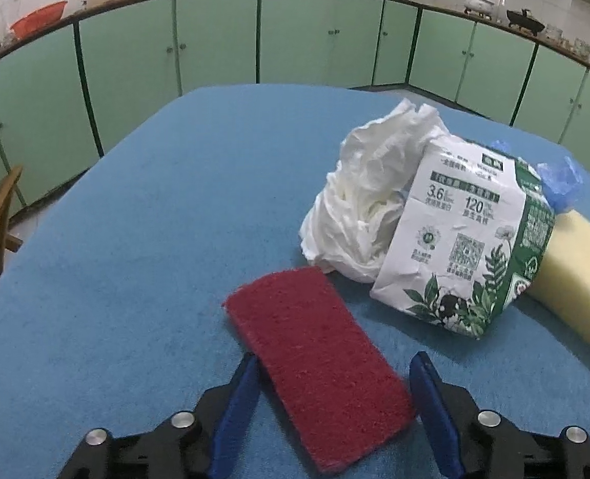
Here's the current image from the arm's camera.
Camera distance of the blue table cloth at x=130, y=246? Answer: 174 millimetres.
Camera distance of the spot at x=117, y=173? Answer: 241 millimetres.
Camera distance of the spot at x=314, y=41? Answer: 1533 millimetres.
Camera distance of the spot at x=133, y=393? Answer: 108 millimetres.
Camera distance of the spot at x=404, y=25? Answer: 1795 millimetres.
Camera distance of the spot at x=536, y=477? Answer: 44 millimetres.
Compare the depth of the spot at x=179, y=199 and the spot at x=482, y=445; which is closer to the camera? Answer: The spot at x=482, y=445.
